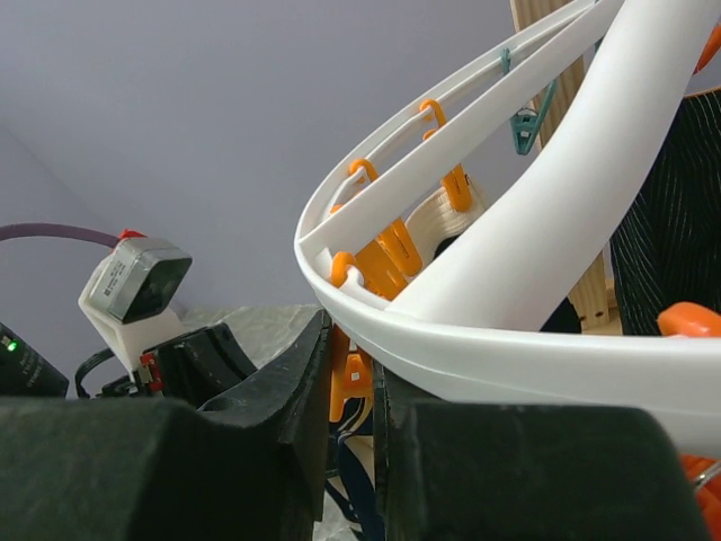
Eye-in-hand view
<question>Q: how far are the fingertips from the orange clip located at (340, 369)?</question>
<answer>19 mm from the fingertips.</answer>
